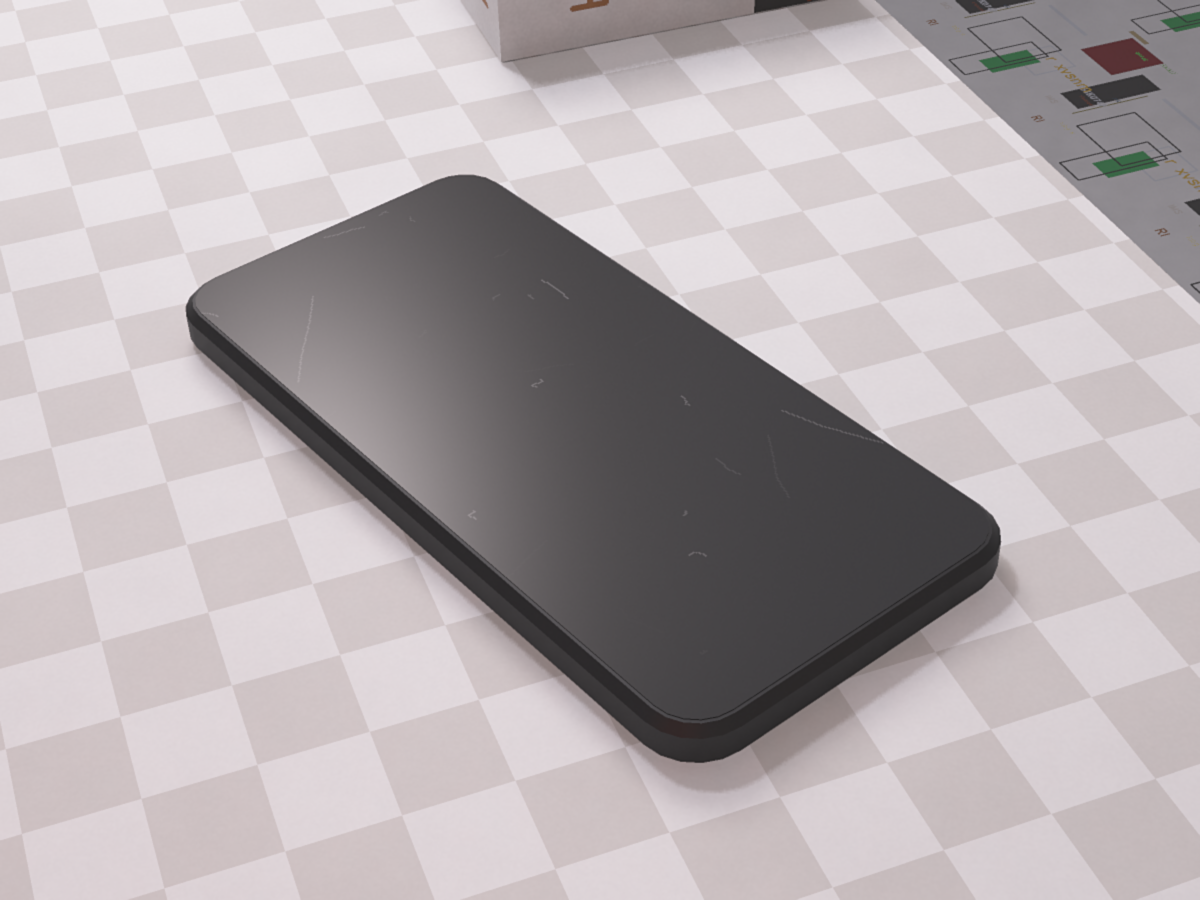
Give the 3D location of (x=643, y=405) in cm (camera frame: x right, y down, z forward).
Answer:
(0.7, -0.7, 32.0)

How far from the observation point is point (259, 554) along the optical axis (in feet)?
1.007

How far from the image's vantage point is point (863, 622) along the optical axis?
281mm

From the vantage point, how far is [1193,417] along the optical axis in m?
0.327

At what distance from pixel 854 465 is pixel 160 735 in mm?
114

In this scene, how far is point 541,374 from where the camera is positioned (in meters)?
0.327

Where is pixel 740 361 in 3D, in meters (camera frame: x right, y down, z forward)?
(0.024, -0.015, 0.329)

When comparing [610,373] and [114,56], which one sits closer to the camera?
[610,373]

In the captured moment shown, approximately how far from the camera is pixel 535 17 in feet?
1.381

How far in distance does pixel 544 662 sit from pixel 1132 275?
0.143 m

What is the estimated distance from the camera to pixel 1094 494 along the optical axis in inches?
12.32

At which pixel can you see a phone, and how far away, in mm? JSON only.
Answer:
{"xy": [597, 461], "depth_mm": 310}

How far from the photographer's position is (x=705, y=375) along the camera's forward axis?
32.6cm

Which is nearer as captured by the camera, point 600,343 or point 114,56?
point 600,343

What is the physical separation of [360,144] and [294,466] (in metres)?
0.102

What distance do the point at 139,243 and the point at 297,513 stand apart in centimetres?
8.9

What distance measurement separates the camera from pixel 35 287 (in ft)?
1.197

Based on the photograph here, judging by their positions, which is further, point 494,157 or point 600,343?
point 494,157
